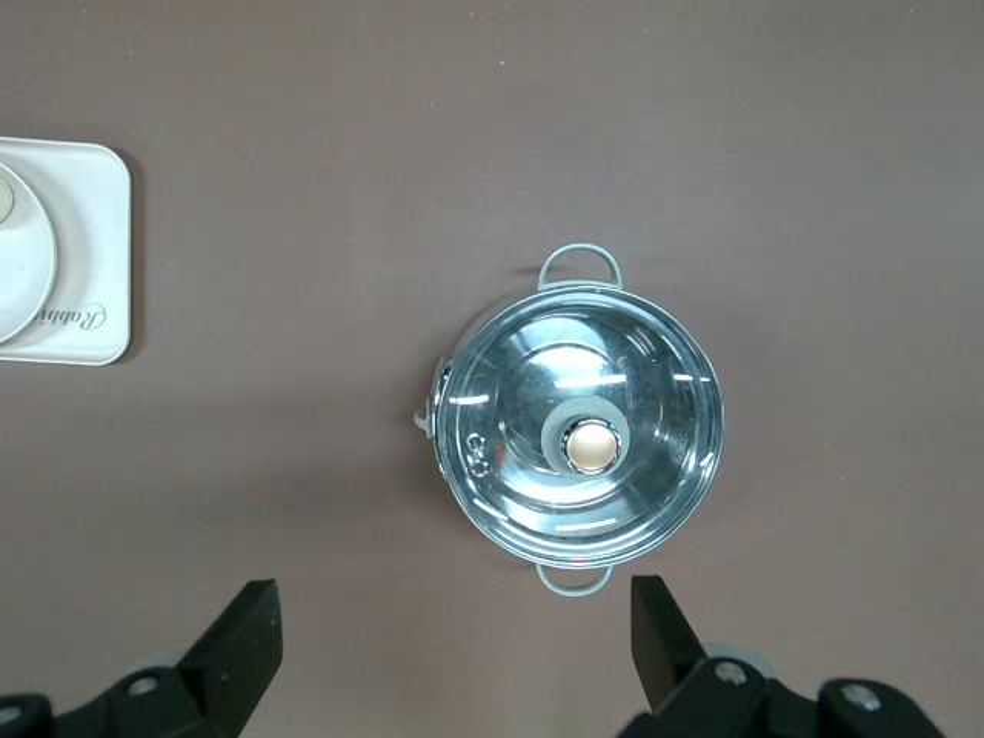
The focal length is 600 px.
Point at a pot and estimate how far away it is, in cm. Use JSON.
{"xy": [572, 415], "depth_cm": 46.1}
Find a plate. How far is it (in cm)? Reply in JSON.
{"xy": [28, 252], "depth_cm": 59.9}
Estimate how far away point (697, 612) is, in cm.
66.2
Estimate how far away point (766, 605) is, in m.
0.663
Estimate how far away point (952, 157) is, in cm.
61.5
